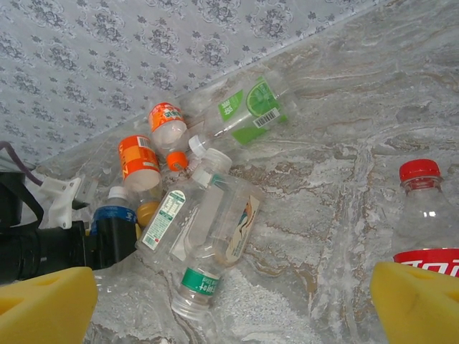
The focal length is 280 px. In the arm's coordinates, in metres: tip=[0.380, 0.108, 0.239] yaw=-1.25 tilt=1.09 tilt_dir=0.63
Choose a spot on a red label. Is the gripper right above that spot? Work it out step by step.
Red label: at (442, 261)
Where the gripper would land: (355, 319)
Offset right in the picture ≈ 0.075 m
Offset up in the picture ≈ 0.028 m
Picture right, in the arm's axes = (cos(yaw), sin(yaw)) = (cos(-1.25), sin(-1.25)) = (0.315, -0.949)
Picture up, in the arm's axes = (-sin(yaw), cos(yaw)) = (0.949, 0.315)
Move = offset right · picture right + offset up · picture up = 0.075 · (0.315, -0.949) + 0.028 · (0.949, 0.315) = (0.050, -0.062) m
New position = tip + move = (0.380, 0.108) + (0.050, -0.062) = (0.430, 0.046) m
Length of the move = √(0.050² + (-0.062)²) = 0.080 m
Lined up (within 0.02 m)? 0.080 ≥ 0.02, so no
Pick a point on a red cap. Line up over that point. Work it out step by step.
Red cap: at (421, 168)
Where the gripper would land: (355, 319)
Offset right in the picture ≈ 0.088 m
Offset up in the picture ≈ 0.108 m
Picture right, in the arm's axes = (cos(yaw), sin(yaw)) = (cos(-1.25), sin(-1.25)) = (0.315, -0.949)
Picture up, in the arm's axes = (-sin(yaw), cos(yaw)) = (0.949, 0.315)
Move = offset right · picture right + offset up · picture up = 0.088 · (0.315, -0.949) + 0.108 · (0.949, 0.315) = (0.130, -0.049) m
New position = tip + move = (0.380, 0.108) + (0.130, -0.049) = (0.510, 0.059) m
Length of the move = √(0.130² + (-0.049)²) = 0.139 m
Already lined up (within 0.02 m)? 0.139 ≥ 0.02, so no
